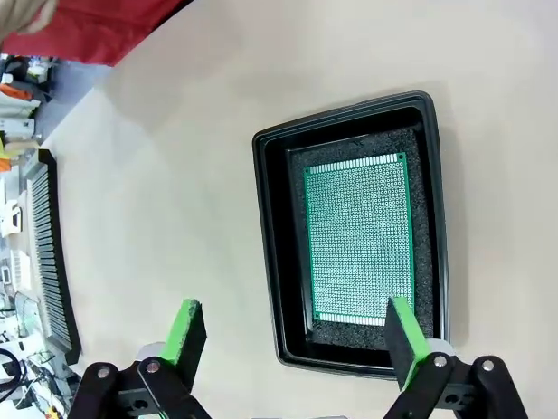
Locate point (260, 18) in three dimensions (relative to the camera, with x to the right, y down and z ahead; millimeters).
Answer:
(-18, -188, 283)

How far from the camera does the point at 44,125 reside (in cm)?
333.7

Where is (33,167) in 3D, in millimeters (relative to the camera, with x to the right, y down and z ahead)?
(-570, -99, 602)

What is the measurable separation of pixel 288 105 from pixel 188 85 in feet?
0.464

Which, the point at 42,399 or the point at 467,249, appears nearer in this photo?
the point at 467,249

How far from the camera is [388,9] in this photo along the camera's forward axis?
214 mm

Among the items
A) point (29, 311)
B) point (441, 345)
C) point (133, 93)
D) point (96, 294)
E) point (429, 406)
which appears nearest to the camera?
point (429, 406)

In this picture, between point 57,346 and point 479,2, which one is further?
point 57,346

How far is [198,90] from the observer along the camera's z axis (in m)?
0.334

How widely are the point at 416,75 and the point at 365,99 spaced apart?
0.142 feet

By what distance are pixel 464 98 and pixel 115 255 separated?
48.3 centimetres

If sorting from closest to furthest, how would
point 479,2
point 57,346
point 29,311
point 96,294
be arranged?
point 479,2 → point 96,294 → point 57,346 → point 29,311

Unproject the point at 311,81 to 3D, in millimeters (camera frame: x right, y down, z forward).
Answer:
(27, -106, 257)

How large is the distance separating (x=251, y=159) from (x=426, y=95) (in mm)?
166

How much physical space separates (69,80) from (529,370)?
12.818 feet

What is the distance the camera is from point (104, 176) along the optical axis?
463 mm

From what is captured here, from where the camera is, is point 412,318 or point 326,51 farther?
point 326,51

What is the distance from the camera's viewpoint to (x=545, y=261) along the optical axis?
0.162 m

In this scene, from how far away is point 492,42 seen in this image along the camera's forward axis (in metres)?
0.173

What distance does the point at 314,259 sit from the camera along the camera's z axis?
0.813ft

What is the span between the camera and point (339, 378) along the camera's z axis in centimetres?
25.3

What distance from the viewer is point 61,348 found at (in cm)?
58.5
